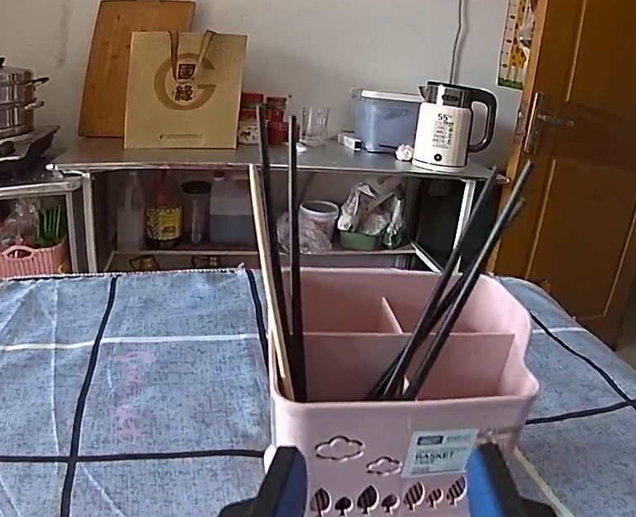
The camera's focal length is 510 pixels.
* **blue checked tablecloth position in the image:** (58, 421)
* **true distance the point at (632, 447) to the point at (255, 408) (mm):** 323
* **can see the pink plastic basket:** Yes
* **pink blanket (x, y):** Not in the image
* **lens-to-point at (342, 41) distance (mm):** 1562
